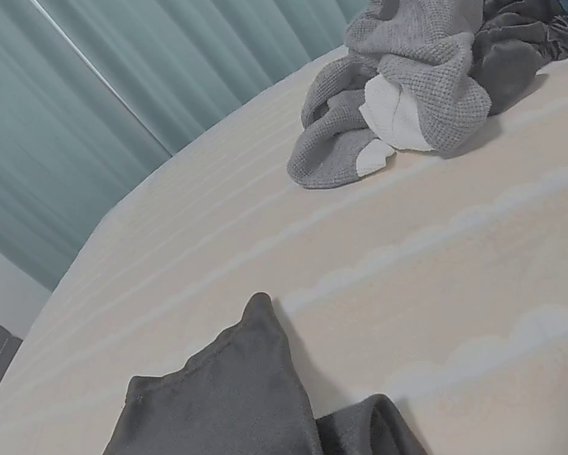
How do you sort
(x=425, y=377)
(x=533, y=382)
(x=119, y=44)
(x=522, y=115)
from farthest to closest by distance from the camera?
(x=119, y=44)
(x=522, y=115)
(x=425, y=377)
(x=533, y=382)

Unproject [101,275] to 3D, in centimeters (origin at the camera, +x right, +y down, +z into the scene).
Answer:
(-37.1, 8.0, 59.0)

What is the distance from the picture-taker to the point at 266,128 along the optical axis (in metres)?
0.585

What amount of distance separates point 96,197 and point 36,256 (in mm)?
830

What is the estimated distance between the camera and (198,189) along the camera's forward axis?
0.546 meters

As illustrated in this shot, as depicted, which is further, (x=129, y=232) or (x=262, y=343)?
(x=129, y=232)

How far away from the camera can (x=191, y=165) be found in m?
0.792

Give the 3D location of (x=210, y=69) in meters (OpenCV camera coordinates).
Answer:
(-0.327, -0.702, 1.366)

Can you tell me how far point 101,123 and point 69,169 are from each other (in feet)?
1.193

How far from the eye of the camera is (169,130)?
1.520 meters

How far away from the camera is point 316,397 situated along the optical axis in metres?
0.130

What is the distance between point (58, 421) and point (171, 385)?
0.796ft

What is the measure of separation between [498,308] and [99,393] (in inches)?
13.33

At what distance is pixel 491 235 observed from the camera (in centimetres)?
14.2

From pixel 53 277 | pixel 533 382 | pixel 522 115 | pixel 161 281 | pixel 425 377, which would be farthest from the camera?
pixel 53 277

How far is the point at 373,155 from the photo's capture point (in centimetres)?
25.1

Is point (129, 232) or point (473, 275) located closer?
point (473, 275)

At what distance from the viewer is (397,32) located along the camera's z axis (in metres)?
0.233

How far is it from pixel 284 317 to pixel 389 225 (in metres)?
0.087

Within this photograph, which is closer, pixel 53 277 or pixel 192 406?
pixel 192 406

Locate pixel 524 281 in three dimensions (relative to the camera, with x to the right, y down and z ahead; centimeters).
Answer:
(10.5, 1.9, 11.3)

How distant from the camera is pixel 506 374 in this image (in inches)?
3.56

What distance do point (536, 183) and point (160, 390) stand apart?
27.1 cm
